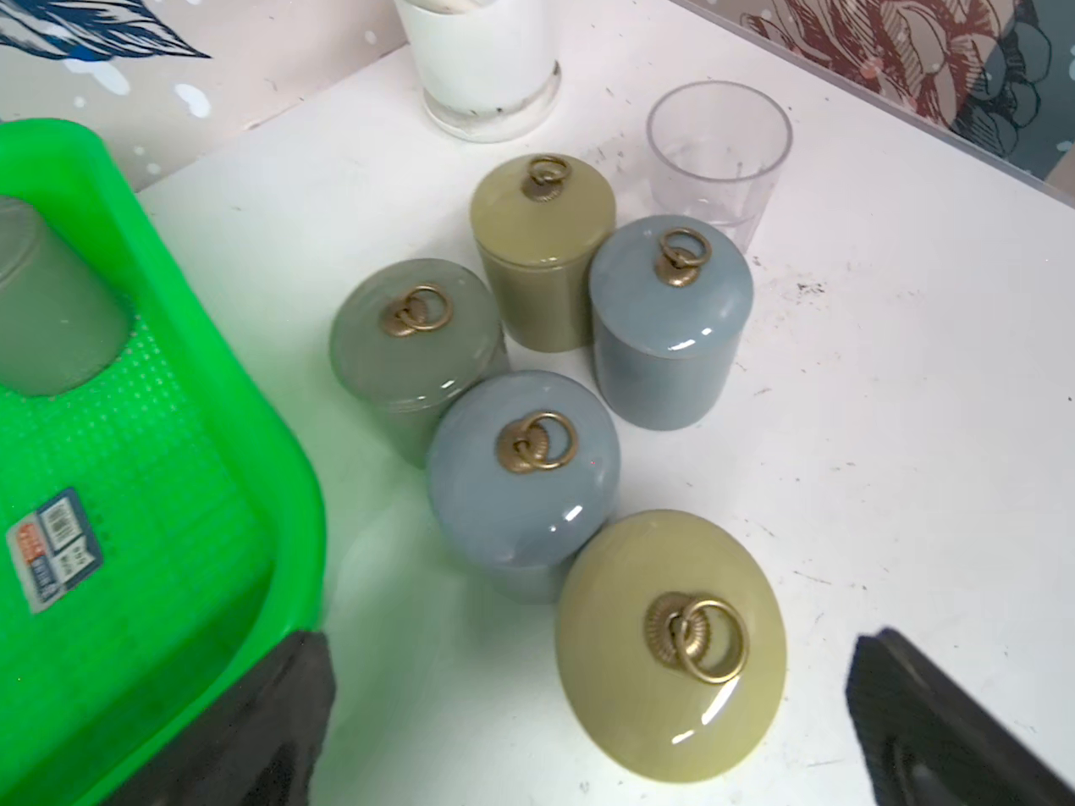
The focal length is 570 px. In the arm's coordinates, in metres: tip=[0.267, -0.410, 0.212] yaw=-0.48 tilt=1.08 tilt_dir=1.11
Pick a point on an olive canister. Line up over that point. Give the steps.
Olive canister: pixel (667, 647)
Spot straight below the gripper: (600, 701)
Gap right in the picture: about 0.021 m
Gap up in the picture: about 0.013 m
Picture right, in the arm's axes = (cos(yaw), sin(yaw)) = (cos(-0.48), sin(-0.48)) = (0.887, -0.462)
Picture up, in the arm's axes = (-sin(yaw), cos(yaw)) = (0.462, 0.887)
Move = gap right * picture right + gap up * picture up = 0.021 * (0.887, -0.462) + 0.013 * (0.462, 0.887) = (0.025, 0.002) m
Goal = tip + move = (0.267, -0.410) + (0.025, 0.002) = (0.292, -0.408) m
Length of the move = sqrt(0.025^2 + 0.002^2) = 0.025 m
Lined up already (within 0.02 m)? 0.025 >= 0.02, so no
